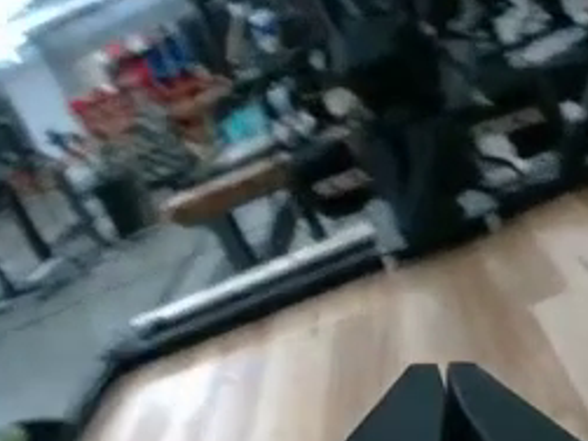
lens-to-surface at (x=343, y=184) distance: 61 centimetres.
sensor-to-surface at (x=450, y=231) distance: 75 centimetres.
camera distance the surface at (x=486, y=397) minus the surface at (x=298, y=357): -58 centimetres.
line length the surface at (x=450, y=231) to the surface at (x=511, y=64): 28 centimetres.
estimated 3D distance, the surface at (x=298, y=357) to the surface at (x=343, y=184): 16 centimetres.
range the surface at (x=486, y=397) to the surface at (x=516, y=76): 44 centimetres.
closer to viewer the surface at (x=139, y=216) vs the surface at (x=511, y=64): The surface at (x=511, y=64).
